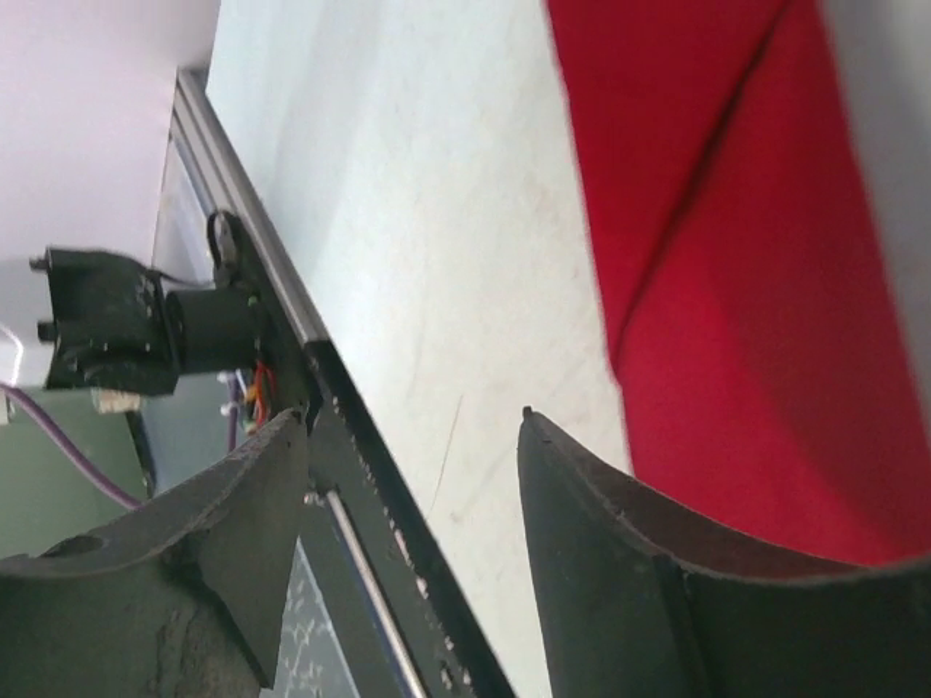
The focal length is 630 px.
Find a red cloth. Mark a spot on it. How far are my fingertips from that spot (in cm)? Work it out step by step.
Where the fingertips would meet: pixel (411, 420), depth ≈ 14.9 cm
Red cloth: pixel (770, 400), depth ≈ 16.8 cm
Ahead = object depth − fingertip depth = 16.8 − 14.9 = 1.9 cm
Right of the fingertips ≈ 9.6 cm
Down from the fingertips ≈ -0.3 cm
Distance = √(ahead² + right² + down²) = √(1.9² + 9.6² + (-0.3)²) = 9.8 cm
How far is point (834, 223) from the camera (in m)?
0.152
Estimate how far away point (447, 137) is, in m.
0.283
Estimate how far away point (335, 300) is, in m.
0.385
